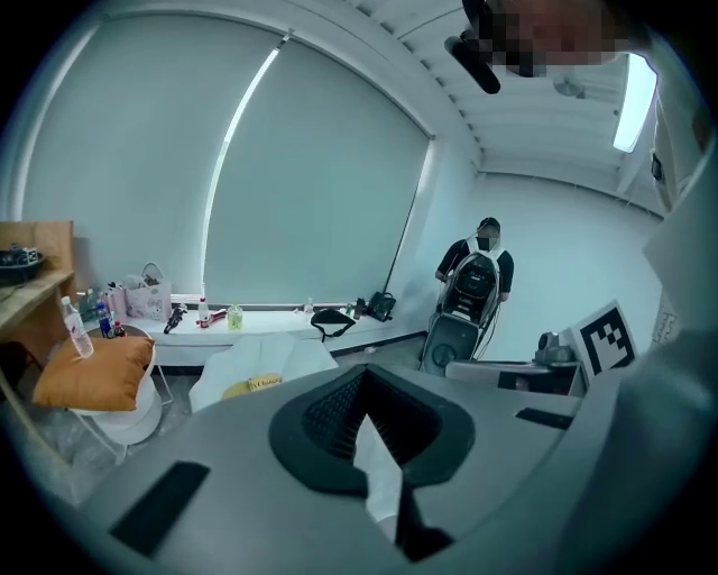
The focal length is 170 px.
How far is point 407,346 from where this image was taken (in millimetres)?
2169

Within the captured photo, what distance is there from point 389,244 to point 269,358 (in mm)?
1466

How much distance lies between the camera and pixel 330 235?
1.29 metres

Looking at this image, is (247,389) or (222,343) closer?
(247,389)

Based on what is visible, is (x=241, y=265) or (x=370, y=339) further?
(x=370, y=339)

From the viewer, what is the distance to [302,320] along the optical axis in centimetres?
133.4

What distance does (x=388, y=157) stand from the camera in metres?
1.32

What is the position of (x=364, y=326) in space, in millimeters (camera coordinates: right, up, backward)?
(39, -408, -1631)

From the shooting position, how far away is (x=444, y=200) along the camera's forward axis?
1724mm

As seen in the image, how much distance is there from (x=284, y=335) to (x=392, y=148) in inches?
69.87

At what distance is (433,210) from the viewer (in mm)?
1662

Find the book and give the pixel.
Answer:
[258,385]

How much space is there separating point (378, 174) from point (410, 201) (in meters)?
0.51

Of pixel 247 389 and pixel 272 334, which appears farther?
pixel 272 334

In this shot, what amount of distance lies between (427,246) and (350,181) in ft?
3.59

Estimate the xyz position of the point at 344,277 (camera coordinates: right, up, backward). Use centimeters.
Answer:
(-13.7, 6.1, -153.0)

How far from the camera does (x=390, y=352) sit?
1940mm

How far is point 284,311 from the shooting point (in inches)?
54.13
